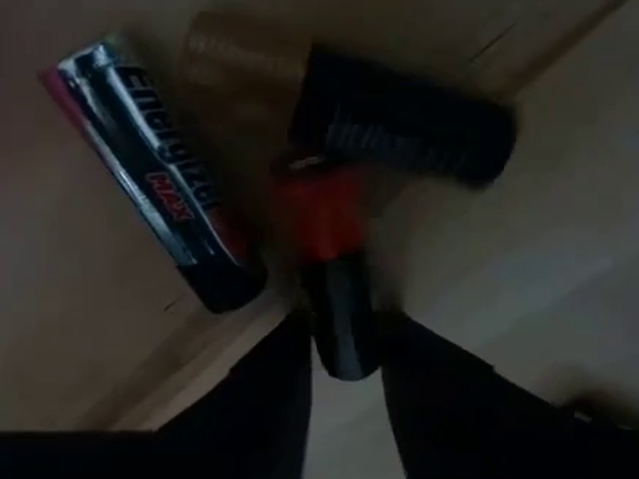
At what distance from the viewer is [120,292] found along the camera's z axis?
9.5 centimetres

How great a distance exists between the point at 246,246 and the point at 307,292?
1.4 centimetres

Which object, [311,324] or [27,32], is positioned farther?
[311,324]

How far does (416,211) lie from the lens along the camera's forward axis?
0.087 meters

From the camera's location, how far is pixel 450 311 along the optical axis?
0.332ft

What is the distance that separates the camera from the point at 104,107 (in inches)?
2.45

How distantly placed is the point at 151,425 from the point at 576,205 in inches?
4.35

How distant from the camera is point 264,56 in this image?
7.0cm

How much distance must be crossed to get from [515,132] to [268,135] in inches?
1.51

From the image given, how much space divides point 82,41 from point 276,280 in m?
0.053

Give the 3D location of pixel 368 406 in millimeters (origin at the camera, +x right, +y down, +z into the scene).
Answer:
(12, 42, 119)

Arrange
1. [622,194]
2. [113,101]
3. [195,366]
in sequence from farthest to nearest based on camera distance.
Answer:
[195,366] → [622,194] → [113,101]

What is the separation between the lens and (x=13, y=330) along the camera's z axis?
3.92 inches

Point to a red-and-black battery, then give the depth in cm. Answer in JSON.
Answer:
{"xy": [330, 277], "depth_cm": 8.0}

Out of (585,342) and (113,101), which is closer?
(113,101)

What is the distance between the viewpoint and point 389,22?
6.9cm

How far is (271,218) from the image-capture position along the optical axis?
0.086 m

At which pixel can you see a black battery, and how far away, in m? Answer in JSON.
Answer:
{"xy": [159, 182], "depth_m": 0.068}

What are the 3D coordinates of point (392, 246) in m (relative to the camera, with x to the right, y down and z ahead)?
(0.014, 0.001, 0.091)
